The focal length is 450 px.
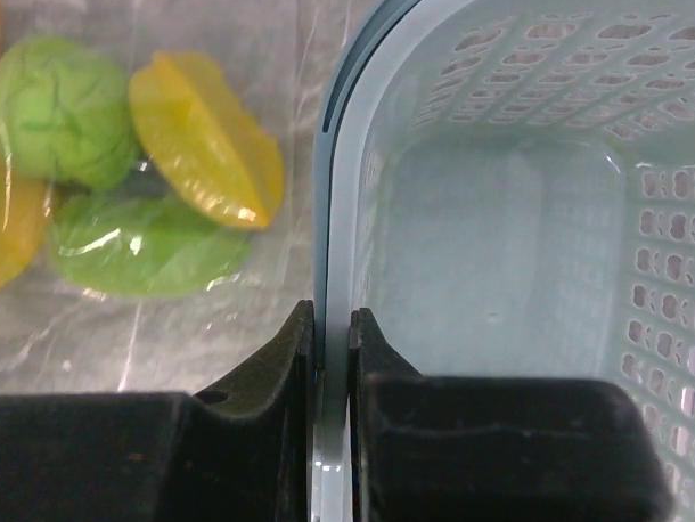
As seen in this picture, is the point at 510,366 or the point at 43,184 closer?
the point at 43,184

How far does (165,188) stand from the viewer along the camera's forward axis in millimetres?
223

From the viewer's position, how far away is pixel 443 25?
10.8 centimetres

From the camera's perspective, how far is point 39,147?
0.643 ft

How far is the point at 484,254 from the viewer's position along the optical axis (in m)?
0.286

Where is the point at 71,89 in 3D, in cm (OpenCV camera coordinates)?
(-12.1, -7.5, 19.5)

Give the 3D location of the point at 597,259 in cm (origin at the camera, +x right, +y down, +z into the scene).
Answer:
(16.1, -0.1, 28.4)

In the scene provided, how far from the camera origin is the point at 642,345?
276 millimetres

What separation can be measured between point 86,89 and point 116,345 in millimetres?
154

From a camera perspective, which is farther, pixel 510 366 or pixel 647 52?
pixel 510 366

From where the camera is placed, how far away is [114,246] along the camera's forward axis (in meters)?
0.217

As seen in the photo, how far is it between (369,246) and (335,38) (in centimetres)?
12.6

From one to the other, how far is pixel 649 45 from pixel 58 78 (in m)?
0.234

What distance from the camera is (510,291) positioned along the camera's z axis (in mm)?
292

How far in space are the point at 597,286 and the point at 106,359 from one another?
31.7 cm

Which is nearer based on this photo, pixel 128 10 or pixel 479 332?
pixel 128 10

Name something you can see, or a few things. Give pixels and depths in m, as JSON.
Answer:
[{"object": "teal basket", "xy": [340, 194], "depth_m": 0.112}]

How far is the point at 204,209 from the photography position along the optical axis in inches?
8.86
